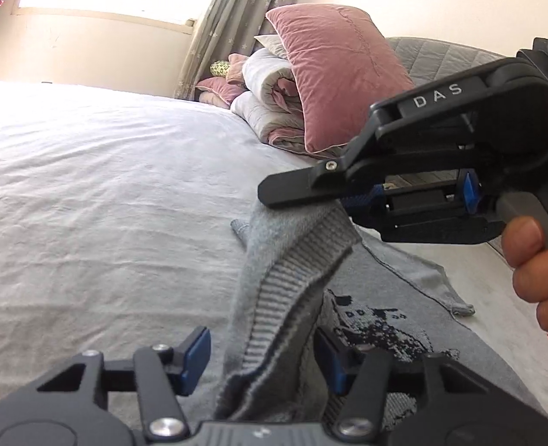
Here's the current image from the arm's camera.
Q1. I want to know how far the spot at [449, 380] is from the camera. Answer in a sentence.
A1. The z-distance from the camera to the spot at [449, 380] is 7cm.

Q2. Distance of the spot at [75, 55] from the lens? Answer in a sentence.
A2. The depth of the spot at [75, 55] is 170cm.

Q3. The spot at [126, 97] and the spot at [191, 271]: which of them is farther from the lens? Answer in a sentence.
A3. As for the spot at [126, 97] and the spot at [191, 271], the farther away is the spot at [126, 97].

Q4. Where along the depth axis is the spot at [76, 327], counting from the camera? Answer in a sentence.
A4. The spot at [76, 327] has a depth from the camera of 17cm.

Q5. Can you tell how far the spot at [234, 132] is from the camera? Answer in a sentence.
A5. From the lens, the spot at [234, 132] is about 95cm away.

